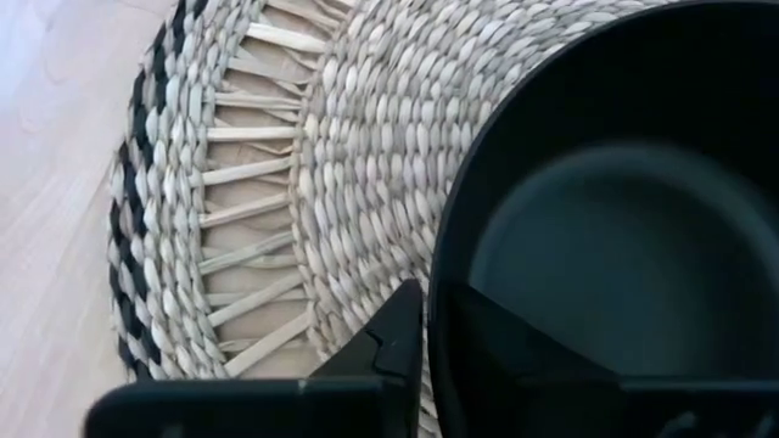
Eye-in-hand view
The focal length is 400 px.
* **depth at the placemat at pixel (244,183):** 0.148m
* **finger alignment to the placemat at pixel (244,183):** 0.066m to the left, then 0.019m up
